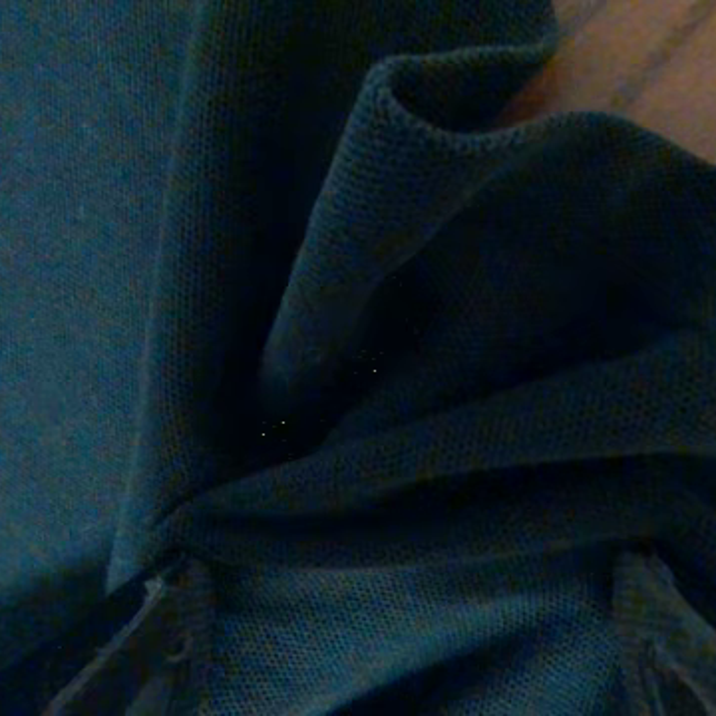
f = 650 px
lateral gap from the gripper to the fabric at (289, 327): 1.7 centimeters left
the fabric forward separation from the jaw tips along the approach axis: 1.2 centimeters
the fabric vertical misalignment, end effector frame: 3.7 centimeters up
